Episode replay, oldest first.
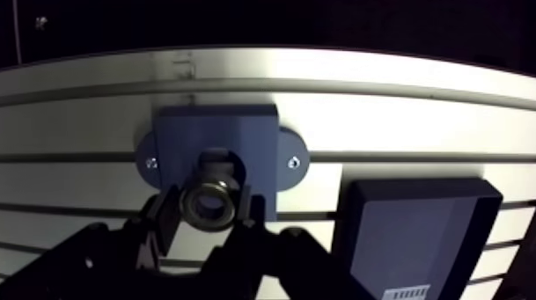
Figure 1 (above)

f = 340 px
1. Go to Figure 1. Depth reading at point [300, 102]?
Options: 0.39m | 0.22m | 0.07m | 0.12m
0.22m
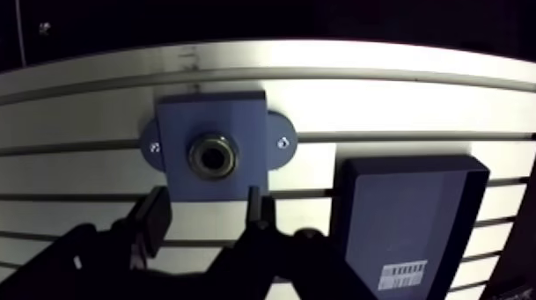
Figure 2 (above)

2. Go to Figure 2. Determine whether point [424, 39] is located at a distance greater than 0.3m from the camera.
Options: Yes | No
No
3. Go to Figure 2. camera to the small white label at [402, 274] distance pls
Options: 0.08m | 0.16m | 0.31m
0.31m
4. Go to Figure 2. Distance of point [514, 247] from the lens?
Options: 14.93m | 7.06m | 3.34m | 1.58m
1.58m
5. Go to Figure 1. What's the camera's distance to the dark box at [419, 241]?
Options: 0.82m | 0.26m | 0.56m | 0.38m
0.26m
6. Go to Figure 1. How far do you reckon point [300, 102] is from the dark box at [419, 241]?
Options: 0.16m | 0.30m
0.16m
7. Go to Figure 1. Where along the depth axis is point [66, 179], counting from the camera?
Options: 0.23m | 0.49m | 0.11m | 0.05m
0.23m
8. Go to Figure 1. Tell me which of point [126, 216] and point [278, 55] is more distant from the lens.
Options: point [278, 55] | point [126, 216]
point [126, 216]
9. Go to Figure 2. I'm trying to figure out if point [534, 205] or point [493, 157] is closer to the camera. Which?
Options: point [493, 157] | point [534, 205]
point [493, 157]
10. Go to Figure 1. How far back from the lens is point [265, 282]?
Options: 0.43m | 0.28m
0.28m
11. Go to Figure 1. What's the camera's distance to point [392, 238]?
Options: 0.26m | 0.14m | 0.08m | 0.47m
0.26m
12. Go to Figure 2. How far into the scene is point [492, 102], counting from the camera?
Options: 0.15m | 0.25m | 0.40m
0.25m
